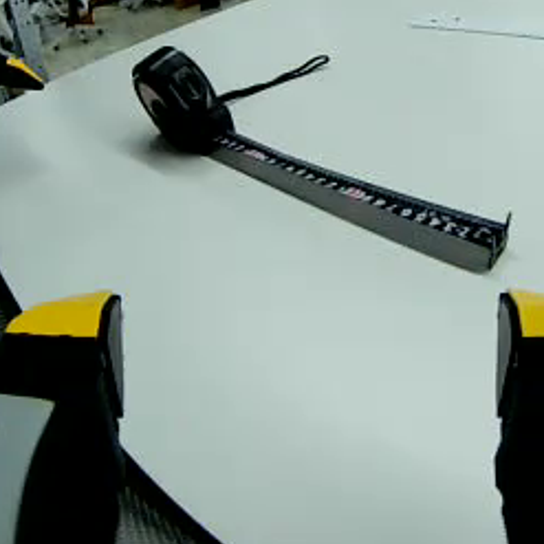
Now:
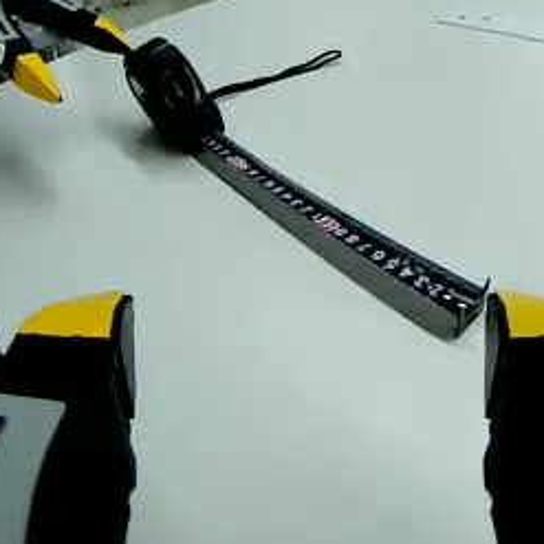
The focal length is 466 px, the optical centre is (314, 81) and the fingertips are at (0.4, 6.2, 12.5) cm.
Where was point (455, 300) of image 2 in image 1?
[483, 236]
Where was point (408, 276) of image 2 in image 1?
[437, 225]
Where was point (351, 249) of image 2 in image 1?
[380, 211]
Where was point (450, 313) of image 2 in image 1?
[480, 247]
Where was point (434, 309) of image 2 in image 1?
[464, 246]
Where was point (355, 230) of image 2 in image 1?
[381, 195]
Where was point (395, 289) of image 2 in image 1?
[427, 237]
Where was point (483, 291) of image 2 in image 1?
[505, 226]
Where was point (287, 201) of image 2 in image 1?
[311, 181]
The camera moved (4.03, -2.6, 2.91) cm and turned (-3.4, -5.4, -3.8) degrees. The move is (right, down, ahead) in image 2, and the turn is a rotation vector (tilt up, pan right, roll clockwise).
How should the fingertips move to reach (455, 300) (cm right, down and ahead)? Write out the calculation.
In image 1: (483, 236)
Lens distortion: too large to triangulate
Depth ≈ 19.5 cm
Right of the camera ≈ 6.7 cm
Down from the camera ≈ 10.3 cm
Offset = (right, down, depth) − fingertips = (6.7, 10.3, 19.5) − (0.4, 6.2, 12.5) = (6.3, 4.1, 7.0) cm
Is that point where the fingertips would close? no
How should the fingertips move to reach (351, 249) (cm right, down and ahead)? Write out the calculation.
In image 1: (380, 211)
Lens distortion: small
Corrected for the turn = (380, 211) rotated by (3.4, 5.4, 3.8) degrees = (416, 189)
Parallax in x = 416 − 351 = 65 px
Pixels from centre = 416 − 314 = 102 px
Depth = (focal length × move right − pixels from centre × move ahead) / parallax = (466 × 4.03 − 102 × 2.91) / 65 = (1877.98 − 296.82) / 65 = 1581.16 / 65 = 24.3 cm
Right of the camera ≈ 2.0 cm
Down from the camera ≈ 9.2 cm
Offset = (right, down, depth) − fingertips = (2.0, 9.2, 24.3) − (0.4, 6.2, 12.5) = (1.6, 3.0, 11.8) cm
Is that point where the fingertips would close? no
